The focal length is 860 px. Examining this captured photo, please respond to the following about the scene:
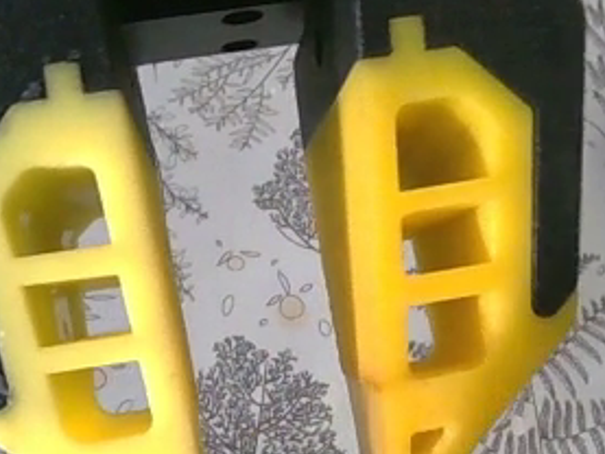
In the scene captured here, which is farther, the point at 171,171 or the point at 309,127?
the point at 171,171

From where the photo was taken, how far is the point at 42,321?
98mm

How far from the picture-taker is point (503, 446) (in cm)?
28.9

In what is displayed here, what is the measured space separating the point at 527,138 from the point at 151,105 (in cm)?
25.1

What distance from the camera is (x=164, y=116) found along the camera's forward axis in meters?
0.33

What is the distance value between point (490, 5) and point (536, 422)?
228mm

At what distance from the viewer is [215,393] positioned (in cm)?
28.2

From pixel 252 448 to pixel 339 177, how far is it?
188 millimetres

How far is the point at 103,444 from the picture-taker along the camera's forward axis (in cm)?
10.0

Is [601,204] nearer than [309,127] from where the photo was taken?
No

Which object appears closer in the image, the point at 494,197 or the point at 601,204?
the point at 494,197

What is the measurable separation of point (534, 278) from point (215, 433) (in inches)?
7.52

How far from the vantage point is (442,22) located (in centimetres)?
9.5

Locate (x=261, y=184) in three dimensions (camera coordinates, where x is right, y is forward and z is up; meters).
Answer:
(-0.016, 0.323, 0.016)

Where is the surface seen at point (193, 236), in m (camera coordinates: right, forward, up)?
(-0.040, 0.309, -0.004)

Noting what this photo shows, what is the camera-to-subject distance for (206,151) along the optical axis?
327 millimetres

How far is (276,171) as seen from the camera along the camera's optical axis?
327 millimetres

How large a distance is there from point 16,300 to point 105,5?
0.04 meters

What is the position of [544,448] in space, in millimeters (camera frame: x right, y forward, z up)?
(84, 291, -77)

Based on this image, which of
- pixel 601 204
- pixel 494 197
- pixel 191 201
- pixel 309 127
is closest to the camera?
pixel 494 197

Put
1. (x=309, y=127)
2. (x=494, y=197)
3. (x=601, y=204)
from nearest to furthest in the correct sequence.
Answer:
(x=494, y=197)
(x=309, y=127)
(x=601, y=204)

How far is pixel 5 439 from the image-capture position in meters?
0.10

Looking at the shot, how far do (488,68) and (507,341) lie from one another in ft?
0.11
